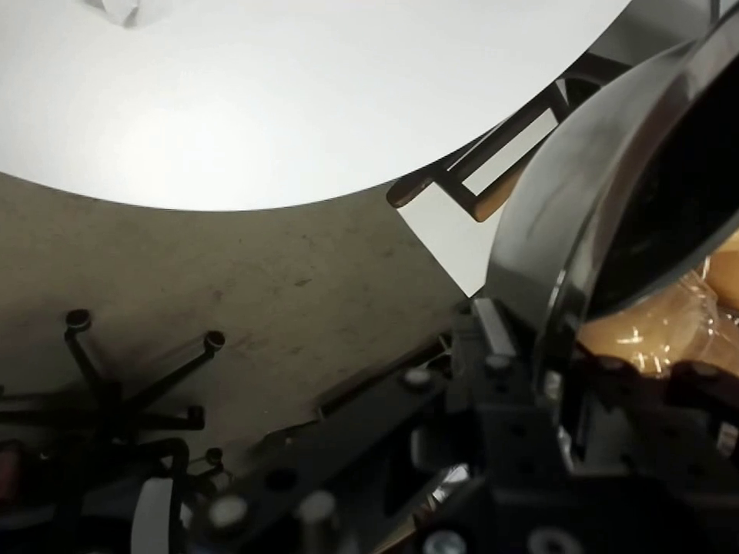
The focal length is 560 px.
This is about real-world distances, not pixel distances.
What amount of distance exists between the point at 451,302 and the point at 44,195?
1.522 m

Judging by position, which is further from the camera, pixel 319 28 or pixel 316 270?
pixel 316 270

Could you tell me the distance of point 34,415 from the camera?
1.785m

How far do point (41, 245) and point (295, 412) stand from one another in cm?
125.9

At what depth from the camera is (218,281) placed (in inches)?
70.33

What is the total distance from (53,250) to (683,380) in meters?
1.603

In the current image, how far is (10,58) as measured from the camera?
476mm

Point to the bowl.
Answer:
[576,184]

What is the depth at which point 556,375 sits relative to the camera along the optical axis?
136 millimetres

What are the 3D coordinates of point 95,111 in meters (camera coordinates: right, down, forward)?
(-0.248, -0.150, 0.527)

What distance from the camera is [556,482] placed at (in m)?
0.084

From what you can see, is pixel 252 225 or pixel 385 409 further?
pixel 252 225

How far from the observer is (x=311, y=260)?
1.913m

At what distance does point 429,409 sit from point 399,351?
234.3 cm

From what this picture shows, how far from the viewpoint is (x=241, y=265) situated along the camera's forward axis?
1.790m

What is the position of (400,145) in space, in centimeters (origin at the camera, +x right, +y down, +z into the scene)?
(3.7, -15.6, 66.8)

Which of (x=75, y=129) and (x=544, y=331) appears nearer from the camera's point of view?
(x=544, y=331)

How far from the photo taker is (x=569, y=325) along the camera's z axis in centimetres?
13.3
